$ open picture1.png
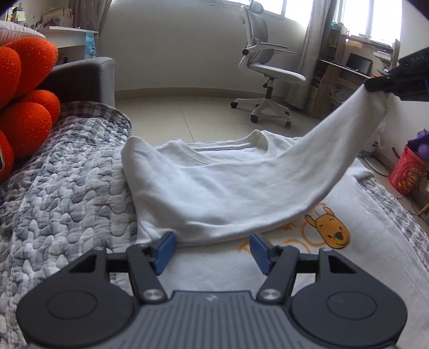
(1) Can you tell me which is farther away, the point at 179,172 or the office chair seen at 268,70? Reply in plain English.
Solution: From the camera's viewpoint, the farther of the point at 179,172 and the office chair seen at 268,70 is the office chair seen at 268,70.
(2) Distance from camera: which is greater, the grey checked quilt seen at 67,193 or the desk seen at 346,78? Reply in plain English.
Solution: Comparing the desk seen at 346,78 and the grey checked quilt seen at 67,193, the more distant object is the desk.
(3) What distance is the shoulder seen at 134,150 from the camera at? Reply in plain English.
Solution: The depth at the shoulder seen at 134,150 is 19.3 centimetres.
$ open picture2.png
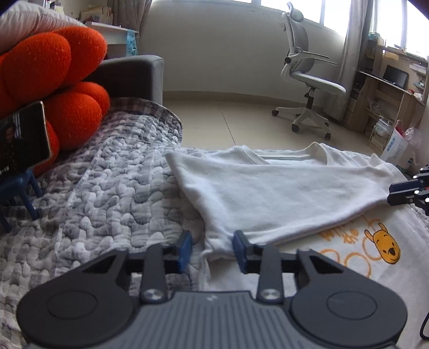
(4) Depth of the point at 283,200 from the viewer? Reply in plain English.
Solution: The estimated depth of the point at 283,200 from the camera is 19.8 centimetres.
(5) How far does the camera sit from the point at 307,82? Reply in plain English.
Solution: Seen from the camera, the point at 307,82 lies at a depth of 124.6 centimetres.
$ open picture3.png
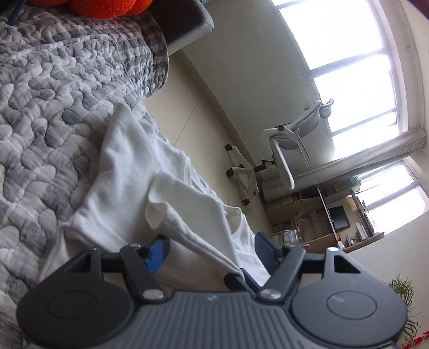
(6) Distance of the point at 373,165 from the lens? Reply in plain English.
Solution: The camera is separated from the point at 373,165 by 192.9 centimetres.
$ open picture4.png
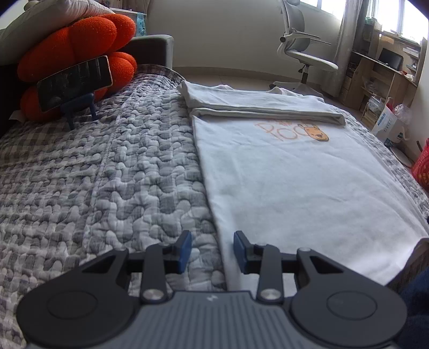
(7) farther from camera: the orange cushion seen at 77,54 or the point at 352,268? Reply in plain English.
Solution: When the orange cushion seen at 77,54 and the point at 352,268 are compared by camera distance, the farther is the orange cushion seen at 77,54.
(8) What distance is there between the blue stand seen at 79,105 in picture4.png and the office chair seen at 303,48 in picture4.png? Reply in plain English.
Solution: distance from the blue stand seen at 79,105 in picture4.png to the office chair seen at 303,48 in picture4.png is roughly 200.3 centimetres
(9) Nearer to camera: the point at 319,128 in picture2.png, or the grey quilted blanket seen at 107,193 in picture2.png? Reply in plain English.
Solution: Of the point at 319,128 in picture2.png and the grey quilted blanket seen at 107,193 in picture2.png, the one in front from the camera's view is the grey quilted blanket seen at 107,193 in picture2.png.
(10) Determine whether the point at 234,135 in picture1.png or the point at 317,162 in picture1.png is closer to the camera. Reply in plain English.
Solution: Between the point at 234,135 in picture1.png and the point at 317,162 in picture1.png, the one more in the foreground is the point at 317,162 in picture1.png.
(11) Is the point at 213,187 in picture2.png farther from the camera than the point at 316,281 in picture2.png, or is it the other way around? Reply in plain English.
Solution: Of the two, the point at 213,187 in picture2.png and the point at 316,281 in picture2.png, the farther is the point at 213,187 in picture2.png.
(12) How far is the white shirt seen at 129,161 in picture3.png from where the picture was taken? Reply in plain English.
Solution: Measured from the camera, the white shirt seen at 129,161 in picture3.png is 15.0 centimetres away.
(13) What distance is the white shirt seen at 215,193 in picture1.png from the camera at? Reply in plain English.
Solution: The white shirt seen at 215,193 in picture1.png is at a depth of 21.0 centimetres.
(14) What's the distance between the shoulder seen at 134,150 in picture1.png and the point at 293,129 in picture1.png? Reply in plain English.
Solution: The straight-line distance between the shoulder seen at 134,150 in picture1.png and the point at 293,129 in picture1.png is 163.6 centimetres.
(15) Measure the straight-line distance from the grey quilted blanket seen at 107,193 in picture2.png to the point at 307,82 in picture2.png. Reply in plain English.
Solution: The distance of the grey quilted blanket seen at 107,193 in picture2.png from the point at 307,82 in picture2.png is about 157.7 centimetres.
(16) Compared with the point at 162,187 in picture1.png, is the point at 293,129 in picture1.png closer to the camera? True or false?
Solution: False
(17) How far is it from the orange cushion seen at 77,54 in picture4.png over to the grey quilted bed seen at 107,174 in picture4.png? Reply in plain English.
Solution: The estimated distance from the grey quilted bed seen at 107,174 in picture4.png to the orange cushion seen at 77,54 in picture4.png is 35.6 centimetres.
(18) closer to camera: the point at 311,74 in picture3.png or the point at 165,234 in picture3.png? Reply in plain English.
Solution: Between the point at 311,74 in picture3.png and the point at 165,234 in picture3.png, the lens is nearest to the point at 165,234 in picture3.png.
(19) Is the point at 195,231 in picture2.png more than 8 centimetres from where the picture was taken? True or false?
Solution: True
